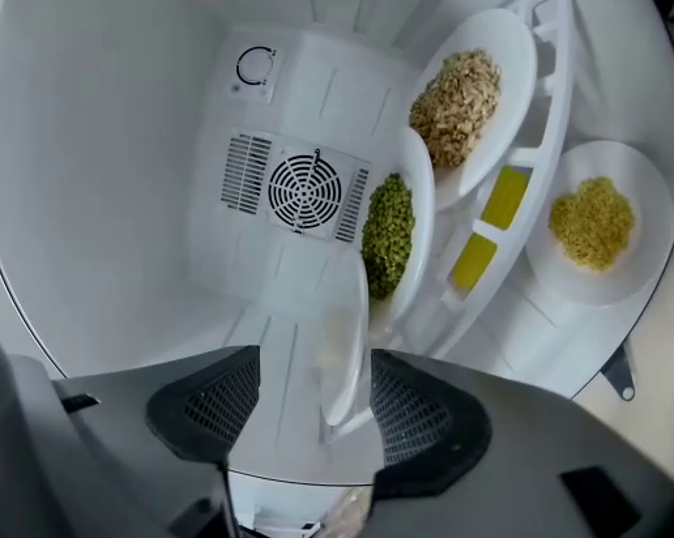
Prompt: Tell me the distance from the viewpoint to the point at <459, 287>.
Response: roughly 25.3cm

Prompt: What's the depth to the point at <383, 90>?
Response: roughly 15.7cm

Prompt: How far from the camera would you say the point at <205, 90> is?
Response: roughly 12.9cm

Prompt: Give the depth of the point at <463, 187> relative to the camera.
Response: roughly 7.7cm

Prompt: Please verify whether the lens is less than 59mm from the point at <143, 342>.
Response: nope

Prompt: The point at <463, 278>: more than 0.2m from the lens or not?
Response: yep

